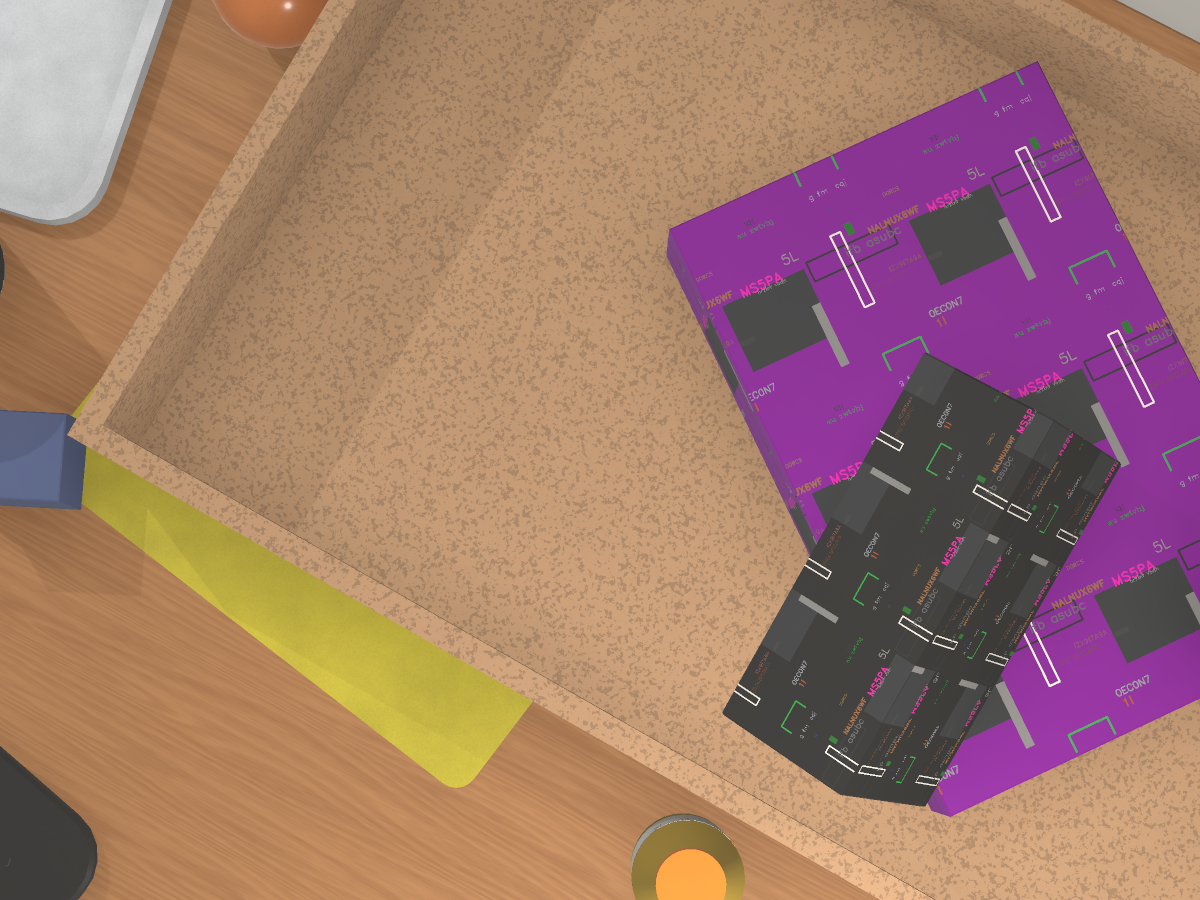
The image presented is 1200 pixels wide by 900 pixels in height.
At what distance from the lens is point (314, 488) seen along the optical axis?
3.314ft

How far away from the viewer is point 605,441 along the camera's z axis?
39.83 inches

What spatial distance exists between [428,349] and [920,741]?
30.8cm

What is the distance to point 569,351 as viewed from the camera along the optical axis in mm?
1017

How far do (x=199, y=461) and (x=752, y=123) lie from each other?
1.045 feet

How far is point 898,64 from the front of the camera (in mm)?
1034

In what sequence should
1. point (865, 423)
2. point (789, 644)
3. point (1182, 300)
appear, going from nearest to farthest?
1. point (789, 644)
2. point (865, 423)
3. point (1182, 300)

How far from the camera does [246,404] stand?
39.98 inches

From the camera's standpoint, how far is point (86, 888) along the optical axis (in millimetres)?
988

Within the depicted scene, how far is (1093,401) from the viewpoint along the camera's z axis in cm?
95.3

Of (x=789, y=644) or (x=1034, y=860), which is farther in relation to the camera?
(x=1034, y=860)

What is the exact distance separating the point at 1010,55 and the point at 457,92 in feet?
0.897

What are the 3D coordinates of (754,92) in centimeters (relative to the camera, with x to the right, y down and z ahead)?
(7.7, -17.7, 103.3)

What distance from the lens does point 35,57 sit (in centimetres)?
103.8

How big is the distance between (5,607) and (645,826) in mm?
327

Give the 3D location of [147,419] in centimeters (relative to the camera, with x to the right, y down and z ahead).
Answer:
(-21.8, -1.5, 100.4)
